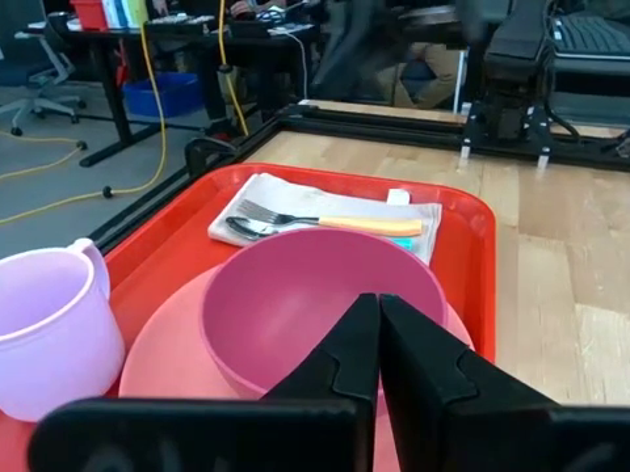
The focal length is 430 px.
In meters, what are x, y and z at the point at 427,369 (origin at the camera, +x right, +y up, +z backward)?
(0.018, -0.021, -0.066)

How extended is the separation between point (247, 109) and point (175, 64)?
112.5cm

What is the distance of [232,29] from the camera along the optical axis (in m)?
1.96

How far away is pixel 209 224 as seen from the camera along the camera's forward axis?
49.5 cm

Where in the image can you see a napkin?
[268, 197]

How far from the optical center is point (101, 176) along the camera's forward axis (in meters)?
2.68

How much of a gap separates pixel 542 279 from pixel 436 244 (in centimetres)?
10.7

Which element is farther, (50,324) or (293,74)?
(293,74)

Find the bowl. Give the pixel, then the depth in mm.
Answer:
[320,295], 319 mm

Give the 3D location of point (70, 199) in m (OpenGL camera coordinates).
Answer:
(-1.389, 0.205, -2.427)

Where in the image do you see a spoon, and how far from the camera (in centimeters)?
(247, 228), 45.4 centimeters

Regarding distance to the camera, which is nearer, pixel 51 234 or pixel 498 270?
pixel 498 270

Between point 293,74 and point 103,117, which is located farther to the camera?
point 103,117

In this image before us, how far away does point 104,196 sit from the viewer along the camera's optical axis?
2437 mm

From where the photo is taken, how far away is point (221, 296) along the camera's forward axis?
28.1 centimetres

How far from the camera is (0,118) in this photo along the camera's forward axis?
356.3 cm

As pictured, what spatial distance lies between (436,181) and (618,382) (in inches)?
13.07

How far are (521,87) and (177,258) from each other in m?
0.50

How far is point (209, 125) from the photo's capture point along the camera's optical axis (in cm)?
317.6

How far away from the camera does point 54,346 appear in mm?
254
